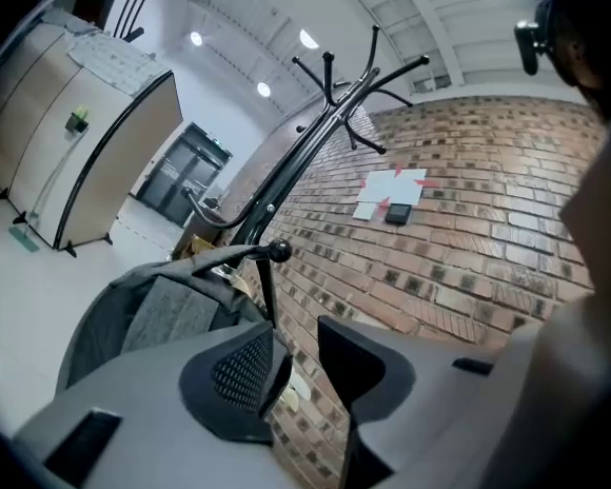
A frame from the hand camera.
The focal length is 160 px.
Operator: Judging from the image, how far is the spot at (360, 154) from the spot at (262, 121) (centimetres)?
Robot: About 550.5 cm apart.
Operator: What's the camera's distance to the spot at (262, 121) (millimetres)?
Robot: That's 4608 mm.
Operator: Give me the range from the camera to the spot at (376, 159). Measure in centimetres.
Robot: 83.1 cm from the camera.
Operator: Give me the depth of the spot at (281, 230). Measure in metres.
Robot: Roughly 1.103 m.
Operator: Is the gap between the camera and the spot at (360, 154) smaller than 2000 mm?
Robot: Yep
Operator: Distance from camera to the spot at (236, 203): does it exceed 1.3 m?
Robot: Yep
